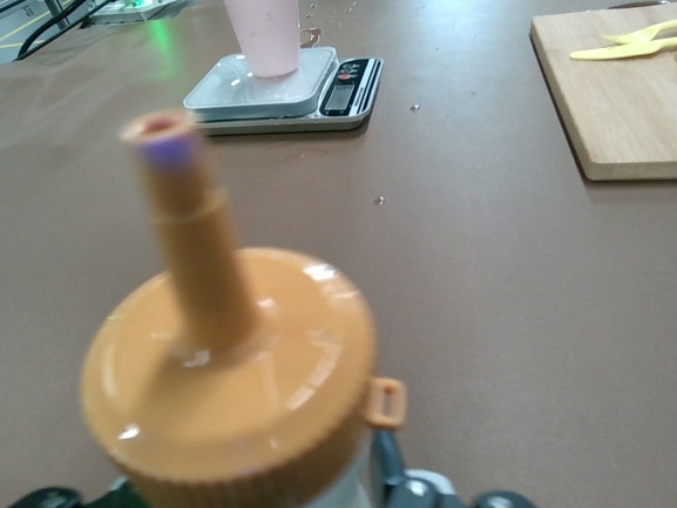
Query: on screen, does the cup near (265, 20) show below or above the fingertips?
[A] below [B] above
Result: B
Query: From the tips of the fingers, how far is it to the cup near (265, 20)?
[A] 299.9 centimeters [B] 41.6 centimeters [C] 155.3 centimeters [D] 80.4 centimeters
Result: B
